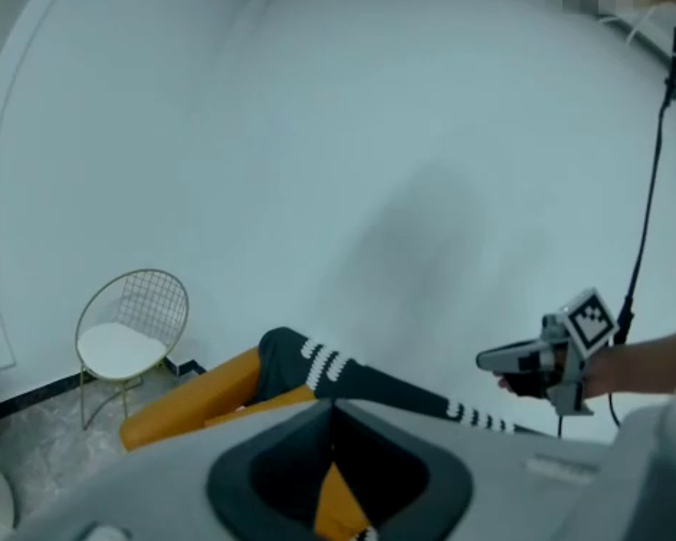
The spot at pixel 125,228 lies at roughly 0.82 meters from the camera.
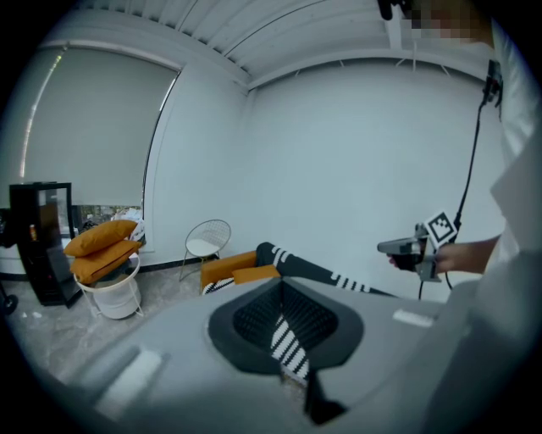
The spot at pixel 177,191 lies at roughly 1.31 meters from the camera.
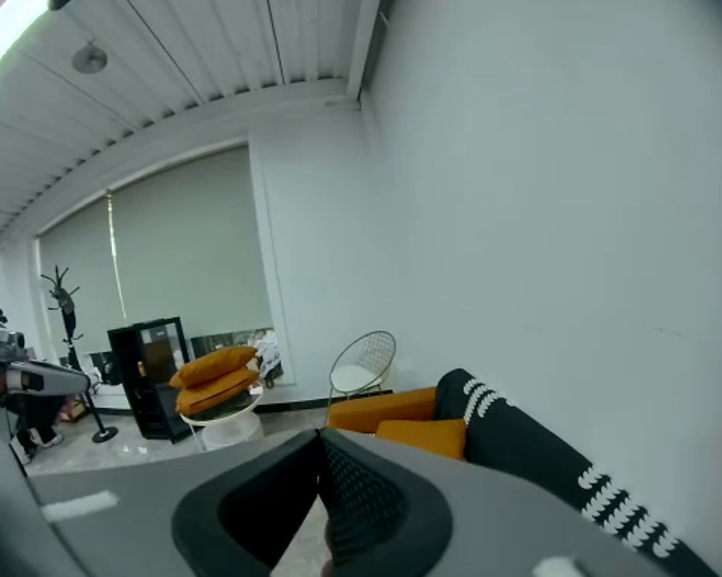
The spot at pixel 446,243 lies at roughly 1.17 meters from the camera.
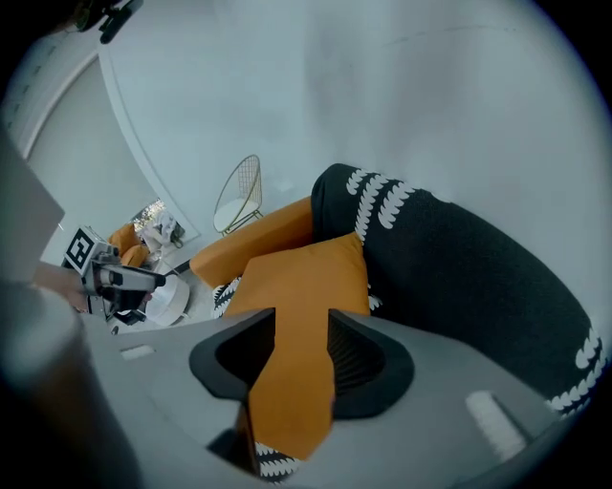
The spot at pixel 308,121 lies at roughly 0.46 meters from the camera.
